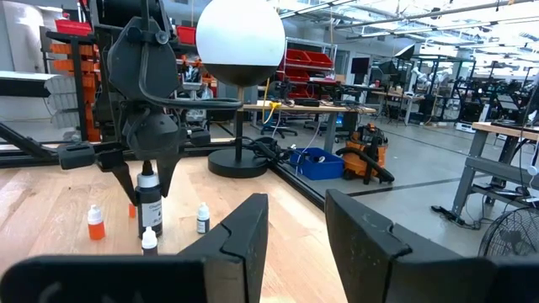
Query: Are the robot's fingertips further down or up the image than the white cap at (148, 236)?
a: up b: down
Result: a
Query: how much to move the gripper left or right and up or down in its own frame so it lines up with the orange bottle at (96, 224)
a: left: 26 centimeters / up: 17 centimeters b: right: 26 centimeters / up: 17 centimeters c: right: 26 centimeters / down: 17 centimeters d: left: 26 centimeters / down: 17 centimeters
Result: d
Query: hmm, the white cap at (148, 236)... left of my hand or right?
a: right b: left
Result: b
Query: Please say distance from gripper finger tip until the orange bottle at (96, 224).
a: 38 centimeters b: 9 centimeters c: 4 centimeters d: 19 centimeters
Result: a
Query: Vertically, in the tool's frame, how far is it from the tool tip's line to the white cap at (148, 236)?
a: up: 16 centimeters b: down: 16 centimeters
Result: b
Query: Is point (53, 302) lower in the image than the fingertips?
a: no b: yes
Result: b
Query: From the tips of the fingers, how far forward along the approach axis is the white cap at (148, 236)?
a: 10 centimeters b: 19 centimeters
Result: b
